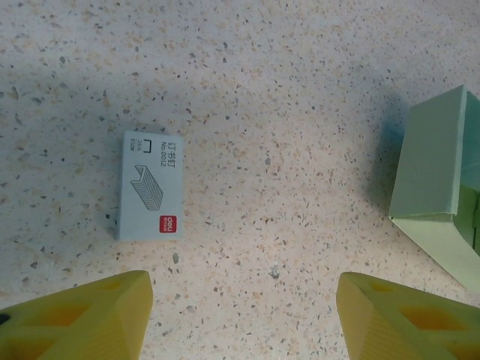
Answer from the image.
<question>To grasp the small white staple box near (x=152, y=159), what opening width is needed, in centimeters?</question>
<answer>3.0 cm</answer>
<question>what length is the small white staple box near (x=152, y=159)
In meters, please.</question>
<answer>0.053 m</answer>
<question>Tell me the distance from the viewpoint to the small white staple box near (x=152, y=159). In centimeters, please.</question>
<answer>14.7 cm</answer>
